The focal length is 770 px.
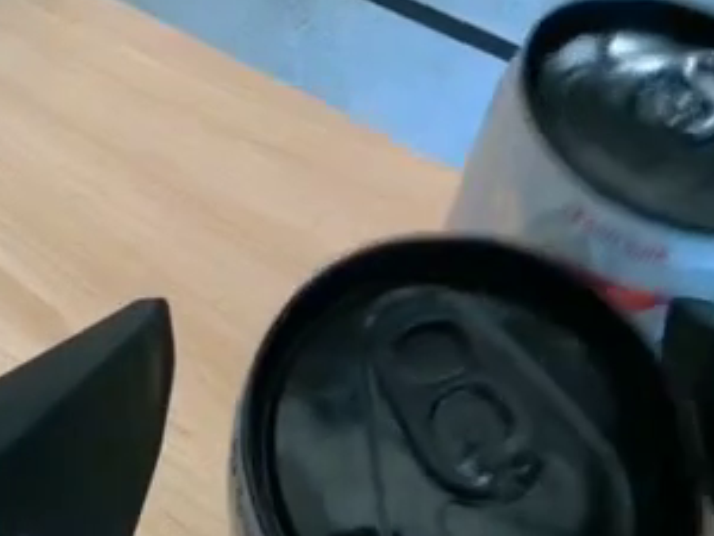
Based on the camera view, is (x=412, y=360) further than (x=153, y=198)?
No

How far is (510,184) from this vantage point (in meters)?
0.127

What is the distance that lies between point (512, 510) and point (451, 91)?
1545 millimetres

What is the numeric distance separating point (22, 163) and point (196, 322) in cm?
9.6

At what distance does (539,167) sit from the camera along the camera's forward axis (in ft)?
0.396

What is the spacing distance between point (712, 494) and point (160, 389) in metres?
0.070

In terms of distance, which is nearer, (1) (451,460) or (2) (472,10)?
(1) (451,460)

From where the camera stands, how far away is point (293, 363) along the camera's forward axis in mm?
99

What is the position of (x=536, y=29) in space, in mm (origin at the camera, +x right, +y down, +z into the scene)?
(32, -42, 135)

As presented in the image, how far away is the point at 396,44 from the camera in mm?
1632

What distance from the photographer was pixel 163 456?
243 mm

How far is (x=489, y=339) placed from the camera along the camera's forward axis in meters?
0.102

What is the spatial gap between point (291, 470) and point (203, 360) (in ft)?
0.570

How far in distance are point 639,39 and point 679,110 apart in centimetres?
1.8

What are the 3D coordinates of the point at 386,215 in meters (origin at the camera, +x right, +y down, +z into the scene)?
(0.011, -0.021, 0.302)

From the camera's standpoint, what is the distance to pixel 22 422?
70 millimetres

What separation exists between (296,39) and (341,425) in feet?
5.224

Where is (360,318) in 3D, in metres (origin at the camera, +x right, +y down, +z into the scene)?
(0.000, 0.006, 0.103)

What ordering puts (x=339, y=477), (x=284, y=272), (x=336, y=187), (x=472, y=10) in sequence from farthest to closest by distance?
(x=472, y=10), (x=336, y=187), (x=284, y=272), (x=339, y=477)

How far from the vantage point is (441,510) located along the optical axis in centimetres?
9.1

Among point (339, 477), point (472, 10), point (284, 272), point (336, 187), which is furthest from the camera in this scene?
point (472, 10)

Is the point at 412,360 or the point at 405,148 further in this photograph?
the point at 405,148

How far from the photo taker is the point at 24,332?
0.845 feet
